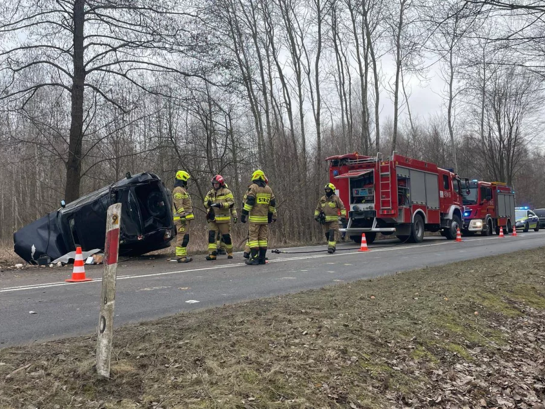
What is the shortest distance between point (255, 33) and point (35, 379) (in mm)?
20949

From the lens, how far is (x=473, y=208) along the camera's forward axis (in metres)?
23.5

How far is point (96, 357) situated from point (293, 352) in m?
1.54

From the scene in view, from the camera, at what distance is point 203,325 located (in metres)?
4.30

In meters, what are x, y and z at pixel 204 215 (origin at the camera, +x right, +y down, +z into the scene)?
(-2.90, 0.47, 20.28)

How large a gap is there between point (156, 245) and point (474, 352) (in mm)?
7553

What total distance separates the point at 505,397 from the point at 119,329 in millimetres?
3416

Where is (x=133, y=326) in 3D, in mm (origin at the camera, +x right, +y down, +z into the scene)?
(-1258, 1108, 4247)

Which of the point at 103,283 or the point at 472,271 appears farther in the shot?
the point at 472,271

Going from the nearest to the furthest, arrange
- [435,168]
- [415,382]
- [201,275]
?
1. [415,382]
2. [201,275]
3. [435,168]

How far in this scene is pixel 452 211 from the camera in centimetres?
2069

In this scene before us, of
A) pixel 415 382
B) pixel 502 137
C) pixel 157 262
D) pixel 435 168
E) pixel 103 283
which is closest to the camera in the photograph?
pixel 103 283

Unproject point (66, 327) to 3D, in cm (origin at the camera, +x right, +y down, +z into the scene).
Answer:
(-197, 118, 446)

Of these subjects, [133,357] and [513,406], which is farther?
[513,406]

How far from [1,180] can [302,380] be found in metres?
28.6

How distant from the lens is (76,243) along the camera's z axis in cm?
1001

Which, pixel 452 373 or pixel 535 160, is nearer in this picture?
pixel 452 373

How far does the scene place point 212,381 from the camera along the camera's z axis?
3.16 meters

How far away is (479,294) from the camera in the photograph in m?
6.80

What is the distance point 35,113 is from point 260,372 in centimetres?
1171

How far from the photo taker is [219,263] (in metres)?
10.1

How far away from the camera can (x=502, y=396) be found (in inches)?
168

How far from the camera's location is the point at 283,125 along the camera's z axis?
71.0ft
